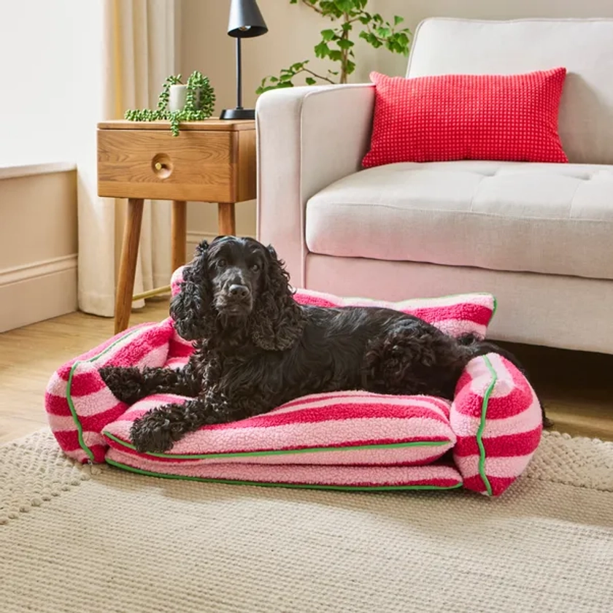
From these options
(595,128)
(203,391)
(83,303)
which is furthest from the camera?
(83,303)

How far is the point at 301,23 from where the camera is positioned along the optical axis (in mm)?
3527

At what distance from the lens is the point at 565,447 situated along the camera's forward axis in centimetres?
189

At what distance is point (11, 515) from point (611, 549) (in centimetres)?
98

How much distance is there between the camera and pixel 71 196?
10.6ft

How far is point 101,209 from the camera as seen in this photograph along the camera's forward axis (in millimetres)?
3121

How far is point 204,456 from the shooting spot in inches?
66.7

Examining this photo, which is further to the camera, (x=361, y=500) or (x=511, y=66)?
(x=511, y=66)

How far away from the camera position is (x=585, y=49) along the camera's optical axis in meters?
2.75

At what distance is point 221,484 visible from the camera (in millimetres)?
1704

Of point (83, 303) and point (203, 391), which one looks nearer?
point (203, 391)

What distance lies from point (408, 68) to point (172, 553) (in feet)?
6.62

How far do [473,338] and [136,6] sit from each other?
6.00 feet

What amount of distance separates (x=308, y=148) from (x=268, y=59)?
135 centimetres

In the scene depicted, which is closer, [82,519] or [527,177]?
[82,519]

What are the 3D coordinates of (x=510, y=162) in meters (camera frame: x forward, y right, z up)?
(2.62, 0.57, 0.41)

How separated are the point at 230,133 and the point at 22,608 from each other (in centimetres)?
154

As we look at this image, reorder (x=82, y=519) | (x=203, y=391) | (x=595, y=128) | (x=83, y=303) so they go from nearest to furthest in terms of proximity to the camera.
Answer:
1. (x=82, y=519)
2. (x=203, y=391)
3. (x=595, y=128)
4. (x=83, y=303)

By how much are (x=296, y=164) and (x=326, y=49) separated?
102 centimetres

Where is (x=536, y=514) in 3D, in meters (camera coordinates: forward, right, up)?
(1.60, 0.39, -0.36)

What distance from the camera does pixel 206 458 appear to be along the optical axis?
5.57 ft

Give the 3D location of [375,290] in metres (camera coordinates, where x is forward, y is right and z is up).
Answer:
(2.33, 0.17, 0.04)

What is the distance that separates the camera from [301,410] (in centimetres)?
173
